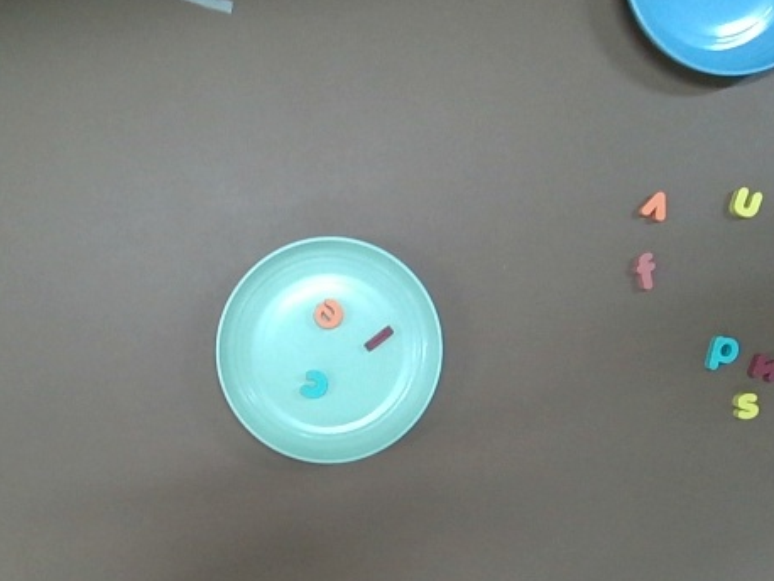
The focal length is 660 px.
<question>How much distance separates the camera from the green plate? [millimetres] Just the number.</question>
<answer>588</answer>
<question>For the green plate, is its width over 100 millimetres?</question>
<answer>yes</answer>
